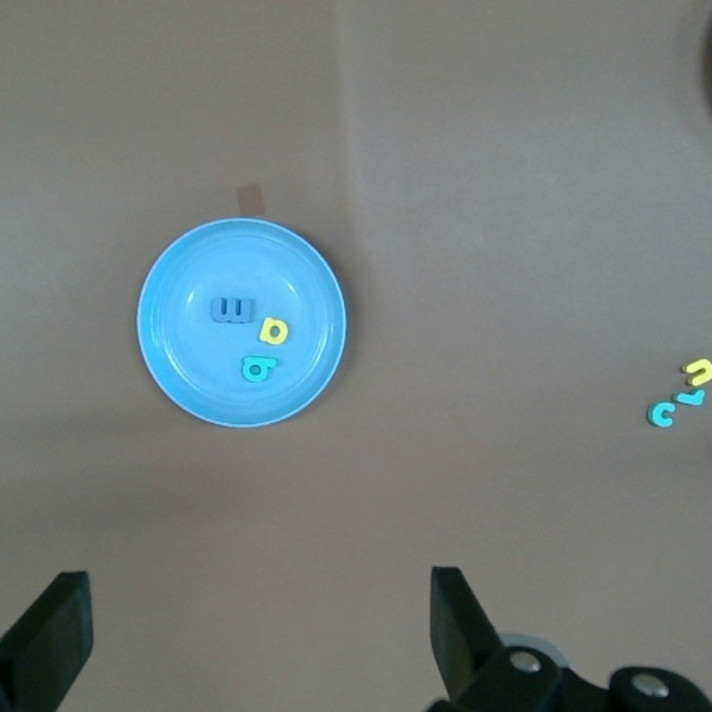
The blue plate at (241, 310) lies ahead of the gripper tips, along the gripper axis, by forty centimetres.
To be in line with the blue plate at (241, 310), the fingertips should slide five centimetres to the left.
